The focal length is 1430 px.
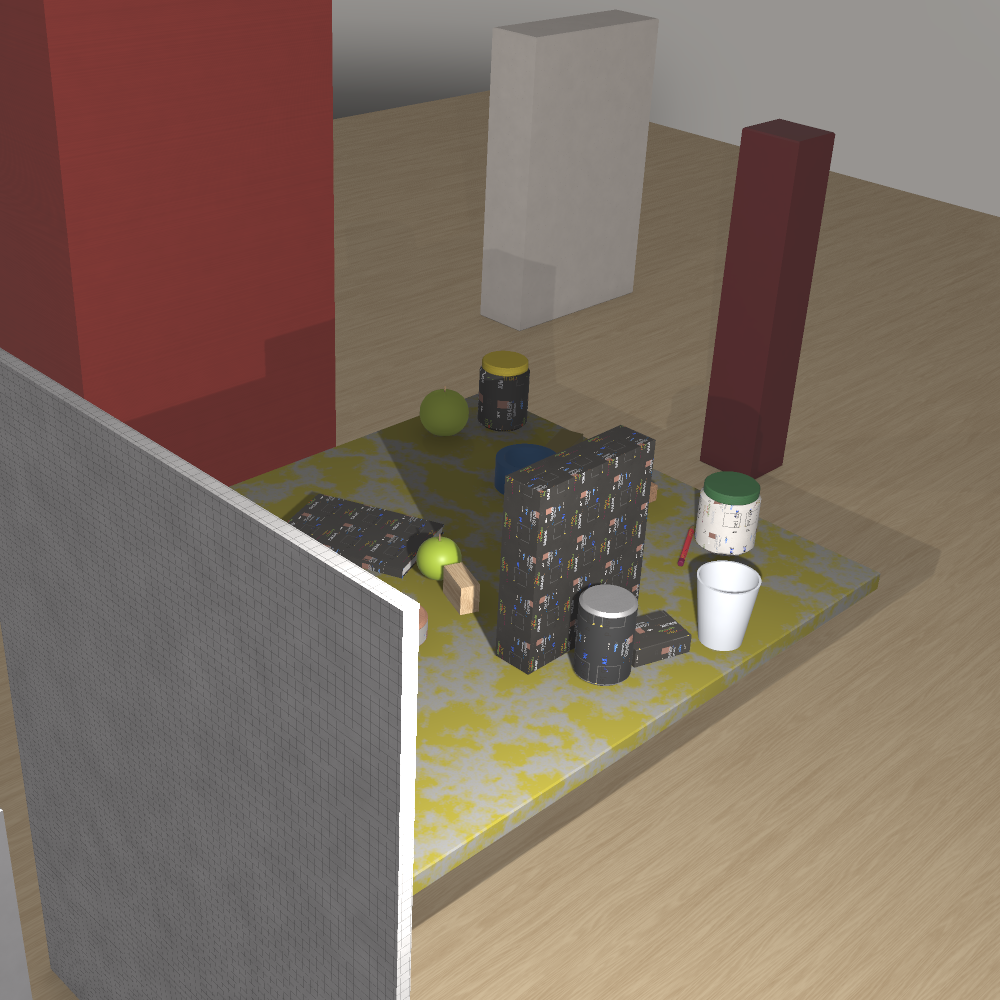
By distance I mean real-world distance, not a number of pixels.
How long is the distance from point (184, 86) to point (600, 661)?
6.422 feet

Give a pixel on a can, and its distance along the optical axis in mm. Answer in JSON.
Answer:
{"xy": [605, 634], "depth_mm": 1766}

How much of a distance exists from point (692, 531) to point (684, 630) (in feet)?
0.989

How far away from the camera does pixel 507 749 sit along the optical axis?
1.689 metres

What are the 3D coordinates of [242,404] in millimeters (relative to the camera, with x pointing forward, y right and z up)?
(3633, -654, 242)

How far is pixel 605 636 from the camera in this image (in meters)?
1.768

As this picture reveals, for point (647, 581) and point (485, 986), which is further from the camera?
point (485, 986)

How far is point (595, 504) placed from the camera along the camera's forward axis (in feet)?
5.865

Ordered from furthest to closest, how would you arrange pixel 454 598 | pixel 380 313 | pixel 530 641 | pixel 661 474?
pixel 380 313 → pixel 661 474 → pixel 454 598 → pixel 530 641

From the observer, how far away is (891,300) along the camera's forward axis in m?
5.300

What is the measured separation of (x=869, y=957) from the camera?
96.67 inches

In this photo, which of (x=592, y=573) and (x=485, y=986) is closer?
(x=592, y=573)

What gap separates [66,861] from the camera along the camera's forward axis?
7.013 ft

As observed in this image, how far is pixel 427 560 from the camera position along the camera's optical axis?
77.85 inches

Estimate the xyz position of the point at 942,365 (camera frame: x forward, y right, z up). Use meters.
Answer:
(4.777, 1.477, 0.449)

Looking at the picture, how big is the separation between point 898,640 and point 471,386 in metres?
1.664

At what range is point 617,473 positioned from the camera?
1.798 meters

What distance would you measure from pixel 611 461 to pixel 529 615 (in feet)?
0.712
